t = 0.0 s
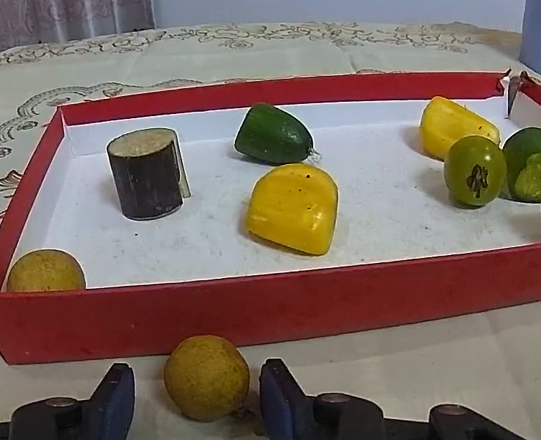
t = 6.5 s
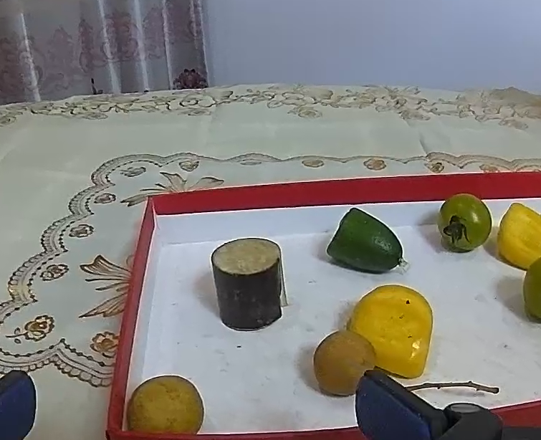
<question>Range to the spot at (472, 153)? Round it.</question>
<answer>47 cm</answer>
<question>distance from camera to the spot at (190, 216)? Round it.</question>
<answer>33 cm</answer>
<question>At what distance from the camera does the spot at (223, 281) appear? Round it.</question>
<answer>25 cm</answer>
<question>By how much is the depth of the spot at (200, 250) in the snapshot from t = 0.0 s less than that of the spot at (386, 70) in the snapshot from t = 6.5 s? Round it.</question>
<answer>104 cm</answer>
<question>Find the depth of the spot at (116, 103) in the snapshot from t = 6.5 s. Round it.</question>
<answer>62 cm</answer>
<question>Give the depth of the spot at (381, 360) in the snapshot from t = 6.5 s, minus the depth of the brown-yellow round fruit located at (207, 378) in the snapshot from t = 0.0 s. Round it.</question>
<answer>9 cm</answer>
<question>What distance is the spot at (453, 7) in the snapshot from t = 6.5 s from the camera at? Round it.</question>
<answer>115 cm</answer>
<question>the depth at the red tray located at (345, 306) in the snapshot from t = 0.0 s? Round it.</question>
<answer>18 cm</answer>
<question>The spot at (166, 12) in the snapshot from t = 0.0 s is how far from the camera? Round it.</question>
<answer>132 cm</answer>
